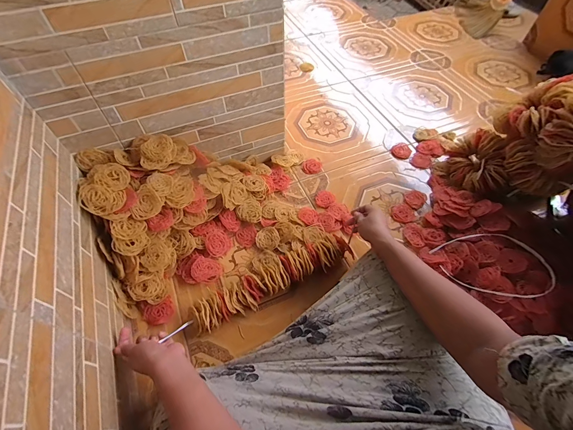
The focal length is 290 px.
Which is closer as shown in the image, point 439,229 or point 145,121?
point 145,121

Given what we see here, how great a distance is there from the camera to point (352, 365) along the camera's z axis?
47.4 cm

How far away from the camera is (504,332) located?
0.401 m

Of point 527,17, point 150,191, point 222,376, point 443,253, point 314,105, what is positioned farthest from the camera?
point 527,17

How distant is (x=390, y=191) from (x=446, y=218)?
6.41 inches

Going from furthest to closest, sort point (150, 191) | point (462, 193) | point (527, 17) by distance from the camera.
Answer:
point (527, 17) → point (462, 193) → point (150, 191)

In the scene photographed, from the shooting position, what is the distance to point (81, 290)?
0.480 meters

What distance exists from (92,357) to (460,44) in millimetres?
1709

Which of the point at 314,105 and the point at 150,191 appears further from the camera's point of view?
the point at 314,105

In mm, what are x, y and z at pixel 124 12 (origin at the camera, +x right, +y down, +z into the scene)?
(-272, -340, 490)

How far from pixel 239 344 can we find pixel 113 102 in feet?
1.827

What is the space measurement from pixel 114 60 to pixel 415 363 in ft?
2.424

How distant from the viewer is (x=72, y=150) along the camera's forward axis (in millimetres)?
629

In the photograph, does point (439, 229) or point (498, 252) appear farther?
point (439, 229)

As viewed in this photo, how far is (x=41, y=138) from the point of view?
0.531 m

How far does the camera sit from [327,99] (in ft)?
3.592

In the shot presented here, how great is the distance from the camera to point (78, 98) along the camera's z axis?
559 millimetres

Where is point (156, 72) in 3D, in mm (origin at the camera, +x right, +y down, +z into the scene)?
(-257, -282, 577)

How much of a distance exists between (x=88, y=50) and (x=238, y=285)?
0.512 meters

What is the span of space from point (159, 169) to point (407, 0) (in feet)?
6.777

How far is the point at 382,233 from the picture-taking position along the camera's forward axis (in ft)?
1.821

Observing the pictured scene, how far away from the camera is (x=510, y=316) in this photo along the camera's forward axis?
587 millimetres

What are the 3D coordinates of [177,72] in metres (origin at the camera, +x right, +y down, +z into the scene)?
(-0.222, -0.290, 0.593)
